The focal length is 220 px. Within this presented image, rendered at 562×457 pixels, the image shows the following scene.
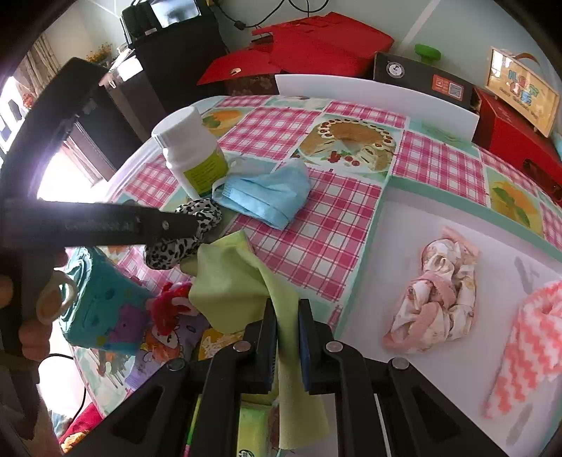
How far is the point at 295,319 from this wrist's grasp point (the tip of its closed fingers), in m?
0.026

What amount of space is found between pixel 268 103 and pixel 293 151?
0.548ft

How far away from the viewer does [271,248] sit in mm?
186

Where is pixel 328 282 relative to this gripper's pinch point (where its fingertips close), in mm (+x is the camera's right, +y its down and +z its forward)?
(32, -10, 32)

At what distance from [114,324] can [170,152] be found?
0.160m

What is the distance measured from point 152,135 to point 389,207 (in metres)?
0.230

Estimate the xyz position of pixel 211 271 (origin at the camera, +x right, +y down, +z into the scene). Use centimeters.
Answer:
(-4.4, 1.4, 12.6)

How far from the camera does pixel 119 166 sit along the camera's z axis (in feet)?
1.736

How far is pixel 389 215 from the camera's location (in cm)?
17.2

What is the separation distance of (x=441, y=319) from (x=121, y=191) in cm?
45.2

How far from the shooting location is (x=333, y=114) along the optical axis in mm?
270

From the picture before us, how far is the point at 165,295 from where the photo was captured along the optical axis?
0.147 metres

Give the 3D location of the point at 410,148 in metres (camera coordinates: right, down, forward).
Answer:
(0.155, -0.122, 0.213)

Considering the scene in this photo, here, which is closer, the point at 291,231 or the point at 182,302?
the point at 182,302

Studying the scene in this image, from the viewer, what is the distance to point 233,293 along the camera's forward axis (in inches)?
4.61

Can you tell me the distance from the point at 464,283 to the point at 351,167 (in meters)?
0.161

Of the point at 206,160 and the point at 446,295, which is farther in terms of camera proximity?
the point at 206,160

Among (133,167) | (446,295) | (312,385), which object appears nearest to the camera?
(312,385)

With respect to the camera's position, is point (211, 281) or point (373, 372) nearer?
point (373, 372)

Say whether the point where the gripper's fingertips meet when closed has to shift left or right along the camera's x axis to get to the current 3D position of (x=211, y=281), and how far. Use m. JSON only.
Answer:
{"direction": "left", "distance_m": 0.045}

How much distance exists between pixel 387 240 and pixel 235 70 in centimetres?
56.7

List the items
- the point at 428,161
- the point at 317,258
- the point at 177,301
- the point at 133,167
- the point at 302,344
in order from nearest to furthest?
the point at 302,344, the point at 177,301, the point at 317,258, the point at 428,161, the point at 133,167

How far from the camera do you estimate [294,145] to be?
25.2 centimetres

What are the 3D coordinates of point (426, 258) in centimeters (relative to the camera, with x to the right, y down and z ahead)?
(10.6, 0.8, 13.6)

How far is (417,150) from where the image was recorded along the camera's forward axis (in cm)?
20.9

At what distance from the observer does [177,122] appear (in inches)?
5.86

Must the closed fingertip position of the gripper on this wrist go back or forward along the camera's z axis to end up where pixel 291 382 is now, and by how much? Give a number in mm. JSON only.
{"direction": "back", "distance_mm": 32}
